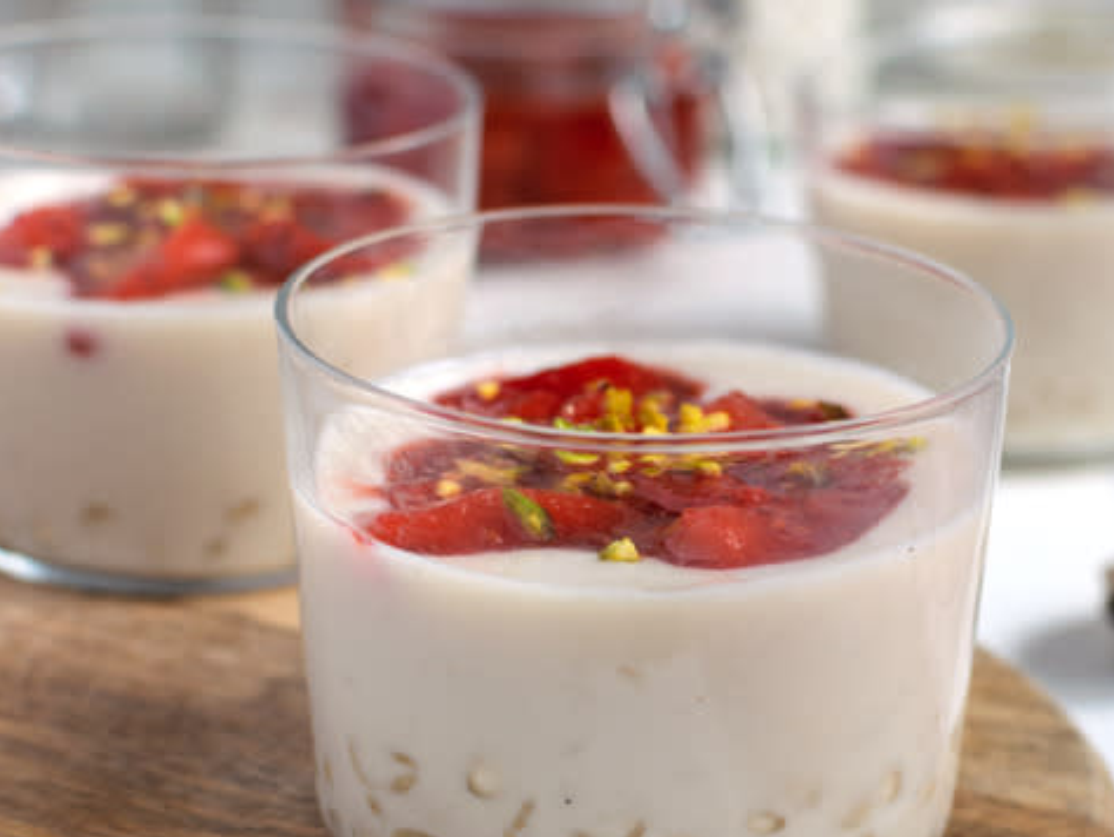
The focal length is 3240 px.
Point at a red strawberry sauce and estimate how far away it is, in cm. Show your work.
Pixel: (635, 480)
Edges: (386, 471), (903, 480)
Apparent size = sqrt((903 - 386)^2 + (480 - 471)^2) = 517 px
Physical size ≈ 5.9 cm
Depth = focal length * physical size / apparent size = 3240 * 5.9 / 517 = 37.0 cm
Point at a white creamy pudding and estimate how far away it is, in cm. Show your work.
Pixel: (645, 697)
Edges: (316, 715), (969, 673)
Apparent size = sqrt((969 - 316)^2 + (715 - 673)^2) = 654 px
Physical size ≈ 7.8 cm
Depth = focal length * physical size / apparent size = 3240 * 7.8 / 654 = 38.6 cm
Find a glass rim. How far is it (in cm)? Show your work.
Pixel: (642, 438)
Edges: (276, 311), (1009, 346)
Apparent size = sqrt((1009 - 276)^2 + (346 - 311)^2) = 734 px
Physical size ≈ 8.5 cm
Depth = focal length * physical size / apparent size = 3240 * 8.5 / 734 = 37.5 cm
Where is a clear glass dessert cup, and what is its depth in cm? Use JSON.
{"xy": [638, 567], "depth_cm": 37.0}
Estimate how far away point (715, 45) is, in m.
0.66
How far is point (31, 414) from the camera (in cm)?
47.5
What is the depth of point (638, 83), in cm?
63.6
